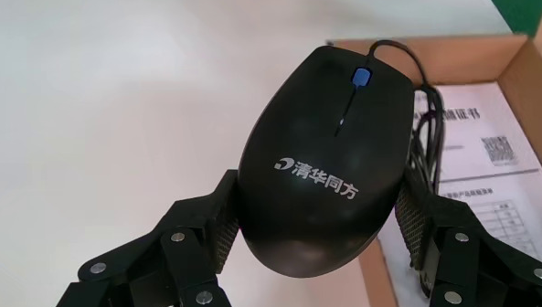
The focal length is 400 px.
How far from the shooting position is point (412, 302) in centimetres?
26.3

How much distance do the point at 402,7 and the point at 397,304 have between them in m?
0.321

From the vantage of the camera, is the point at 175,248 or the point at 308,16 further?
the point at 308,16

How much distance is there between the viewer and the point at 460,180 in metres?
0.313

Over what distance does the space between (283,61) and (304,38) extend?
40 millimetres

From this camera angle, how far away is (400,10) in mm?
432

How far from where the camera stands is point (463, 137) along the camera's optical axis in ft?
1.106

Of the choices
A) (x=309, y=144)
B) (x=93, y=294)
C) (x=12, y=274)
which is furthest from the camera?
(x=12, y=274)

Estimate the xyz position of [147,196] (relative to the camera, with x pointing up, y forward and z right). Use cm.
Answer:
(-3.1, 28.8, -8.7)

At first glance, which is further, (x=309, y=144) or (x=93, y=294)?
(x=309, y=144)

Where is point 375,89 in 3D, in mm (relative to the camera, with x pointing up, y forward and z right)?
(24, 145, 38)

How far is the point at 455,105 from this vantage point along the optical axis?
0.356 m

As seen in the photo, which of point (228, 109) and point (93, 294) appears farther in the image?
point (228, 109)

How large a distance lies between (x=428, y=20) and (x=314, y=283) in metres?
0.317

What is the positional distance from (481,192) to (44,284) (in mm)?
318

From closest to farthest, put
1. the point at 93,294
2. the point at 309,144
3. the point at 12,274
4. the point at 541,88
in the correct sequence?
the point at 93,294, the point at 309,144, the point at 12,274, the point at 541,88

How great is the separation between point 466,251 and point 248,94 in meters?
0.268

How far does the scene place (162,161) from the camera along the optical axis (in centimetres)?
30.4

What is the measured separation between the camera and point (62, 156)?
0.297 meters

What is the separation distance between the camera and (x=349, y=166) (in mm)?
127

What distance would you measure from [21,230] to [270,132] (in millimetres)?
213

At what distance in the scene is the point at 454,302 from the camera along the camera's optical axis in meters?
0.083

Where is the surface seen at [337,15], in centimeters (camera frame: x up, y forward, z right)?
(14.4, 41.8, 7.0)
